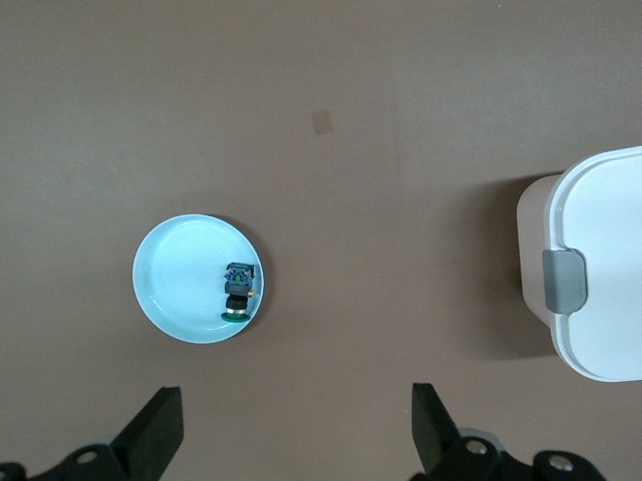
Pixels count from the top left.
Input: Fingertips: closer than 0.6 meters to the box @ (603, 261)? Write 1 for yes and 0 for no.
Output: 1
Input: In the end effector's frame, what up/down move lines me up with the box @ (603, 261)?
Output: 0.027 meters up
